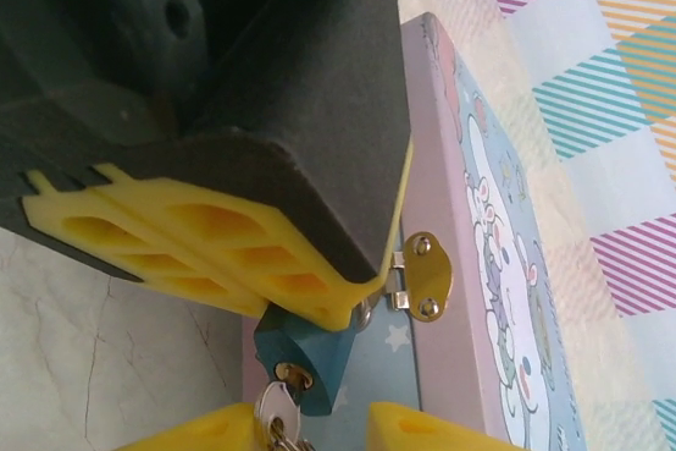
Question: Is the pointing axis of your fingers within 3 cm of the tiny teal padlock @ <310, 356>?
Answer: Yes.

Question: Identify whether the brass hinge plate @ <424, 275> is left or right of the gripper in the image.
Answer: That's right.

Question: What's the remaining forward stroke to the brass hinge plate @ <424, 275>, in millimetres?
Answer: Looks like 42 mm.

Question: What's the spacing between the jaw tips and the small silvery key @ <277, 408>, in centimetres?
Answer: I'd put it at 1.0 cm.

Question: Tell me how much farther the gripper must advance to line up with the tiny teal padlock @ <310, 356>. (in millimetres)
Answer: The tiny teal padlock @ <310, 356> is 5 mm ahead.

